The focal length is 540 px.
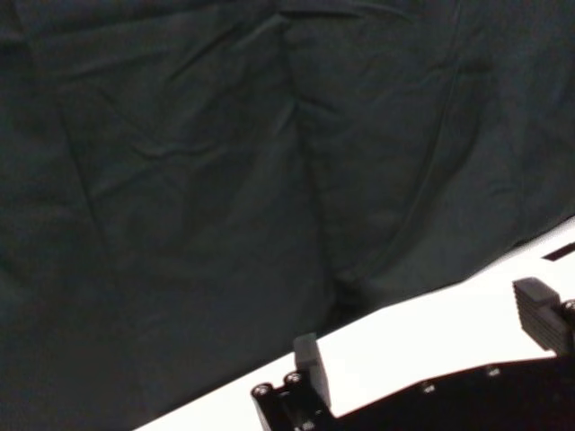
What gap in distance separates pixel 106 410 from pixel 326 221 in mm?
217

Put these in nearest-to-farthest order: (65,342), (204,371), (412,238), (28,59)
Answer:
(28,59) → (65,342) → (204,371) → (412,238)

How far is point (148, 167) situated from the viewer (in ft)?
1.14

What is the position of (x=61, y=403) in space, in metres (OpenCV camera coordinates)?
(-0.150, 0.115, 0.353)

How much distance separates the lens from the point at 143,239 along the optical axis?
35.5cm

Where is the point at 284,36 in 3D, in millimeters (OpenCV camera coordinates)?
(-7, -137, 393)

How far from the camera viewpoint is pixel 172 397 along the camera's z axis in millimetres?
394

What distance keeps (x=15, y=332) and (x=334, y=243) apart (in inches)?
9.67

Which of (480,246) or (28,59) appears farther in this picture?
(480,246)

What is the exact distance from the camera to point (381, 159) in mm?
439

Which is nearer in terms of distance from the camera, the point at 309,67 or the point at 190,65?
the point at 190,65

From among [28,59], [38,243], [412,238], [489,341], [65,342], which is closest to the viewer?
[28,59]

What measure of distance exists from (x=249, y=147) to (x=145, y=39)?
0.10 metres

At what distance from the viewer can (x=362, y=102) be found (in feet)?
1.38

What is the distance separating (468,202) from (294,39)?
20.6 centimetres

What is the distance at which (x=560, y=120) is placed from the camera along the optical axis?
1.649ft

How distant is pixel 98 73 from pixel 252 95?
0.11 metres

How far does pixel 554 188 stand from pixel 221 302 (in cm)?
33.9

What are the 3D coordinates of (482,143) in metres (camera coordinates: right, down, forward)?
(0.163, -0.071, 0.470)

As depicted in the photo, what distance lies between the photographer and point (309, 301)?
0.45 meters

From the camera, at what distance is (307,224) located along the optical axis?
43.5 cm

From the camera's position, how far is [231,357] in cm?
41.2

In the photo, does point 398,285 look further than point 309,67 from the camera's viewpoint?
Yes
